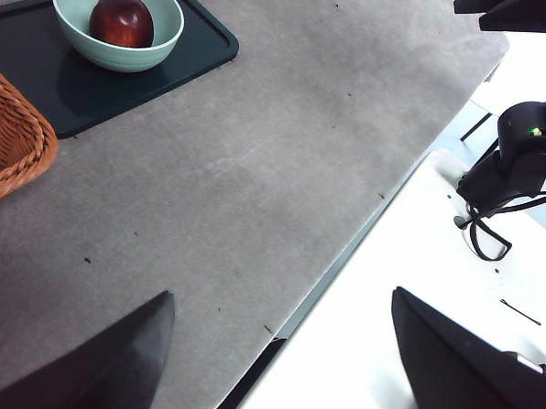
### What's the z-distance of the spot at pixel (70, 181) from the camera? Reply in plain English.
In this image, the depth of the spot at pixel (70, 181) is roughly 14.5 inches.

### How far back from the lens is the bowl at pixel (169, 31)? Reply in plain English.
The z-distance from the camera to the bowl at pixel (169, 31) is 17.6 inches.

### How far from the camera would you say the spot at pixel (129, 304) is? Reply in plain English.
The estimated depth of the spot at pixel (129, 304) from the camera is 13.2 inches.

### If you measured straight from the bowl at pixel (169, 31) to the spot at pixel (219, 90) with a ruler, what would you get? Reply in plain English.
The distance separating the bowl at pixel (169, 31) and the spot at pixel (219, 90) is roughly 3.2 inches.

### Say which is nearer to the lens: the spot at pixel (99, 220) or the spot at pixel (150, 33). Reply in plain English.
The spot at pixel (99, 220) and the spot at pixel (150, 33) differ in depth, and the closer of them is the spot at pixel (99, 220).

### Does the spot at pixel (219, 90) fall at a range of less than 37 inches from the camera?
yes

